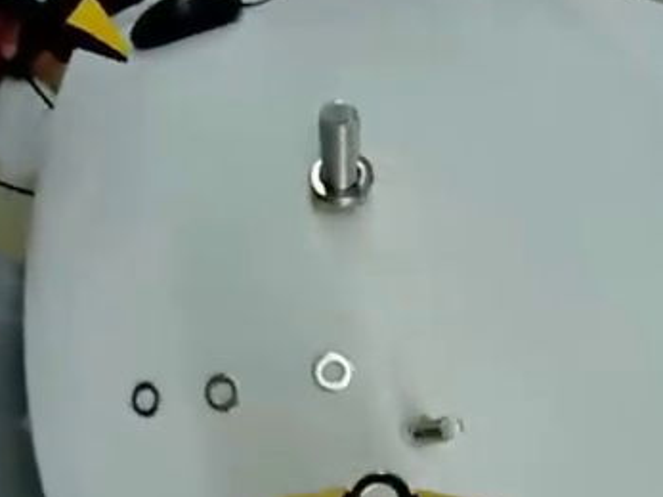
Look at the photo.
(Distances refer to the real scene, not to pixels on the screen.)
The Euclidean distance from the point at (x=69, y=125) to the point at (x=283, y=297) measures 27.1 centimeters.
In the depth comparison of the point at (x=172, y=201) and the point at (x=69, y=125), the closer one is the point at (x=172, y=201).
The camera is separated from the point at (x=470, y=316) by 20.6 centimeters.
Along the camera's viewing axis, the point at (x=293, y=371) is 19.7 centimeters out.
The depth of the point at (x=71, y=404) is 19.3 centimeters.
The photo places the point at (x=283, y=297) at a depth of 21.6 centimeters.
